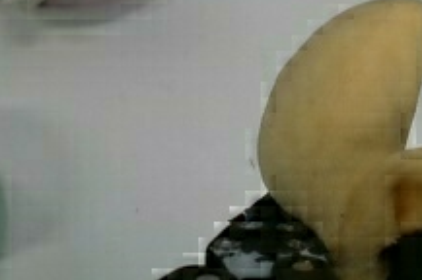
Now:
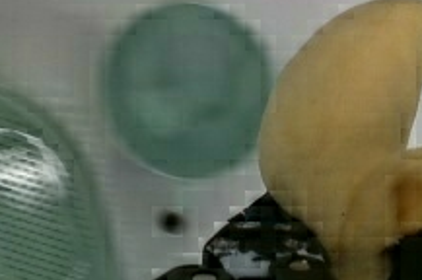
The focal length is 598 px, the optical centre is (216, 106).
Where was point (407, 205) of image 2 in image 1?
on the gripper
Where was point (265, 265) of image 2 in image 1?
on the gripper
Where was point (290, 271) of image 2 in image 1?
on the gripper
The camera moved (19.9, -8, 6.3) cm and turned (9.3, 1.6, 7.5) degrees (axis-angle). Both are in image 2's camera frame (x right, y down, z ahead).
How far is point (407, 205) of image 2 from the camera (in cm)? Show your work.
In image 1: it moves with the camera, so can't triangulate
Depth by eye ~ 15.5 cm
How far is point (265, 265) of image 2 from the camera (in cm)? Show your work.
In image 1: it moves with the camera, so can't triangulate
Depth by eye ~ 11.4 cm
